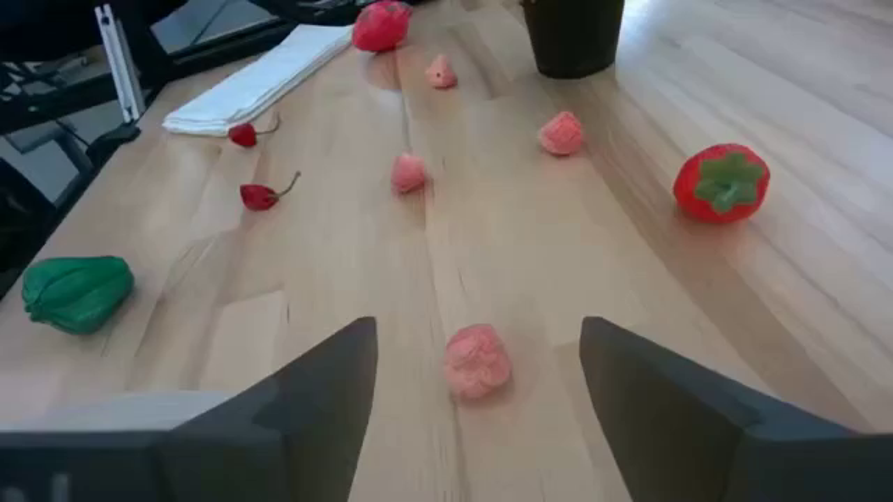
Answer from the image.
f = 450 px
Operator: If you nudge a selection box from the red toy strawberry at (720, 186) to the small pink round fruit at (476, 361) on this image using arrow keys, do you press left or right?
Robot: left
Operator: If the small pink round fruit at (476, 361) were exchanged with the red toy strawberry at (720, 186), would the small pink round fruit at (476, 361) have to travel rightward in the camera's view?
Robot: yes
